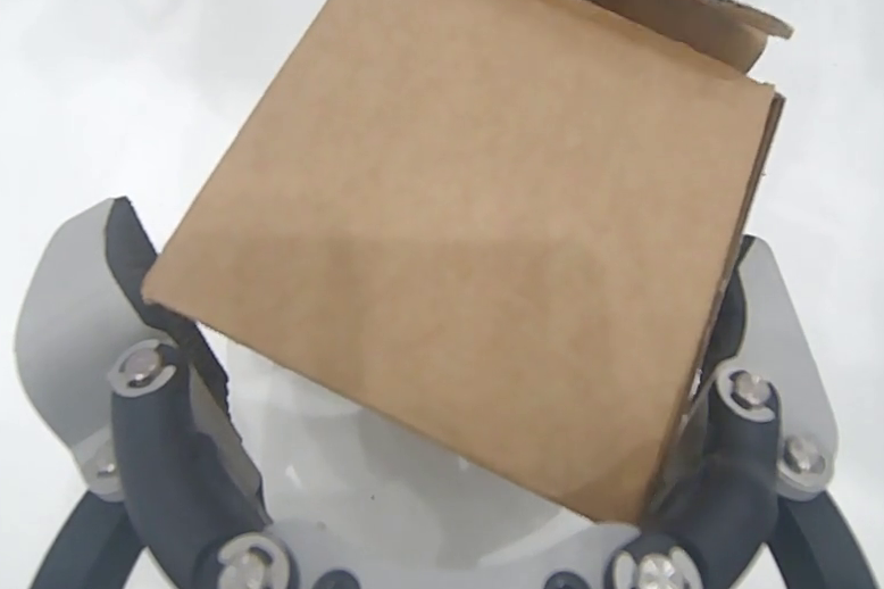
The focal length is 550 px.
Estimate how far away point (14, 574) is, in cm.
12.9
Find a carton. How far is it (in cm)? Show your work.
Position in the image: (478, 207)
Edges: (276, 76), (723, 287)
Size in the image = √((723 − 276)² + (287 − 76)²) = 494 px
Real size ≈ 8.4 cm
Distance = focal length × real size ÷ size in the image = 550 × 8.4 ÷ 494 = 9.4 cm
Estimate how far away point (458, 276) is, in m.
0.085
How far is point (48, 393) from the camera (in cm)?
8.0
